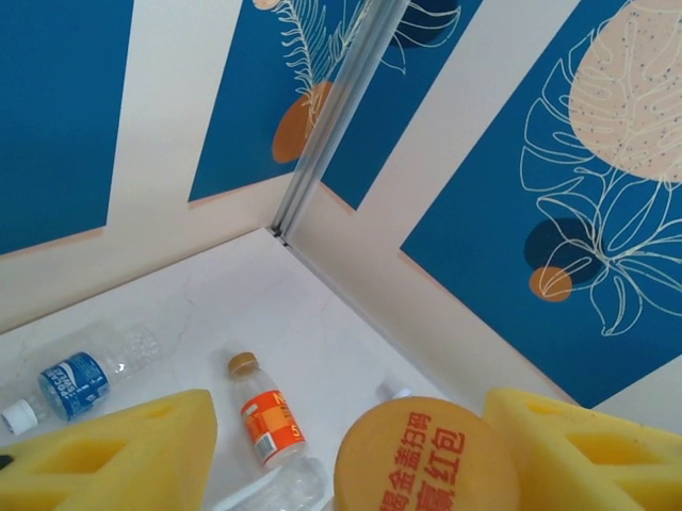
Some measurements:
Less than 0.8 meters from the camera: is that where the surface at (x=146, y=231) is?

Yes.

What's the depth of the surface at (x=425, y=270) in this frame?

77.0 centimeters.

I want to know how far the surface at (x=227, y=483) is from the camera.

49.7 centimeters.

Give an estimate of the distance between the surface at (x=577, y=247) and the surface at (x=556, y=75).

24.6 centimeters.

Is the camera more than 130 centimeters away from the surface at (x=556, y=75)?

No.

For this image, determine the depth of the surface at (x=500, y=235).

67.4 centimeters.

